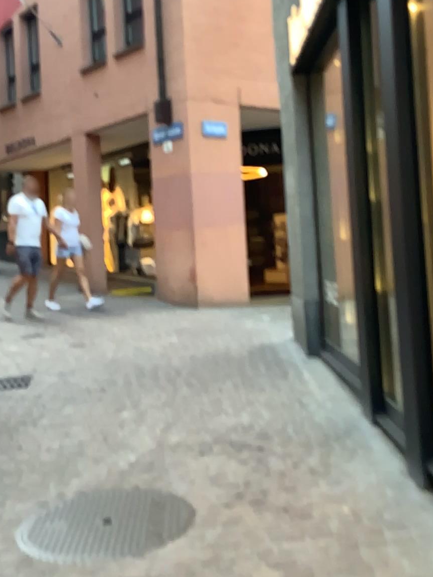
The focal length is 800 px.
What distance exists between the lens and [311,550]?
9.50 feet

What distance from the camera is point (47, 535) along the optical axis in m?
3.16

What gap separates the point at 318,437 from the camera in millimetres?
4186

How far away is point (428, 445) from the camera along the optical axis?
3.37 metres

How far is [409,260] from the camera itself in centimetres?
340

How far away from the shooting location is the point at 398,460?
3.72 m

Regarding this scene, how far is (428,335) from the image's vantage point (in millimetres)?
3347

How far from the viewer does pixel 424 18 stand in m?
3.34

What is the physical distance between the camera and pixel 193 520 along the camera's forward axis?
3.24 meters

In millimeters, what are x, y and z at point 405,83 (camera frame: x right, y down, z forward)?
(814, -883, 3379)
